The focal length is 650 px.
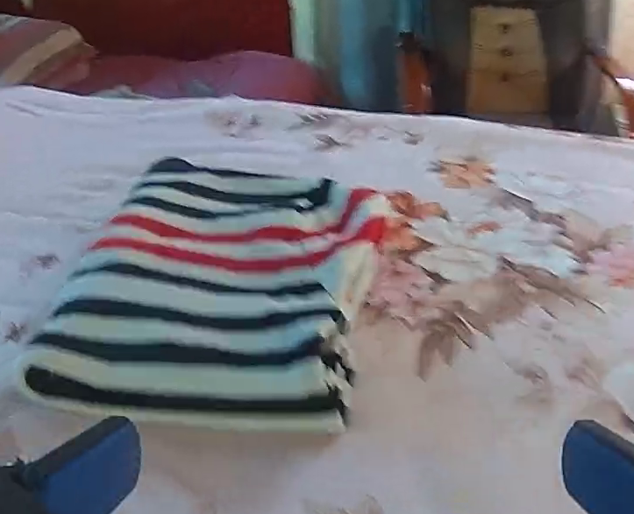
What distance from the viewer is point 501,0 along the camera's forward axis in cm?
149.8

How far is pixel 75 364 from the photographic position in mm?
391

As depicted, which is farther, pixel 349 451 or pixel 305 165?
pixel 305 165

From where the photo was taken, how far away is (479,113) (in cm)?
159.4

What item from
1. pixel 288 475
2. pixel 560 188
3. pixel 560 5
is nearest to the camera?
pixel 288 475

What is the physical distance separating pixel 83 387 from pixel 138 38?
1833 mm

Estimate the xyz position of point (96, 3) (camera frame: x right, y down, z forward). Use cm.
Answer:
(-73.2, -83.4, 195.1)

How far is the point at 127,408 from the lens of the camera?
15.47 inches

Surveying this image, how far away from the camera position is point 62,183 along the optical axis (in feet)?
2.214

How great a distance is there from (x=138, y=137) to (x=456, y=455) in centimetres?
55.9

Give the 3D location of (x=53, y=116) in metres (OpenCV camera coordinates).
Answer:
(-0.357, -0.190, 0.822)

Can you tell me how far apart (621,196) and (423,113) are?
2.541ft

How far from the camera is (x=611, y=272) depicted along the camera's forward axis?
0.497 meters

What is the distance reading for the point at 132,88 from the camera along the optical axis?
178.1 centimetres

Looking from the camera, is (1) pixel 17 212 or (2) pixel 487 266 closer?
(2) pixel 487 266

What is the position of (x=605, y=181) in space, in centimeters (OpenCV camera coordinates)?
(29.2, -7.9, 61.7)

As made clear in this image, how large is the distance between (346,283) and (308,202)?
0.406 ft

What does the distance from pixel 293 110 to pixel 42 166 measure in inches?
12.15

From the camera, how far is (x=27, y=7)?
6.581 ft

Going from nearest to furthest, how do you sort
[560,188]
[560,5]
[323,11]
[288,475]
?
1. [288,475]
2. [560,188]
3. [560,5]
4. [323,11]

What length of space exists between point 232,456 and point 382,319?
15.7 cm

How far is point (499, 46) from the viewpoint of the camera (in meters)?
1.536

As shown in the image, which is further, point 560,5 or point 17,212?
point 560,5
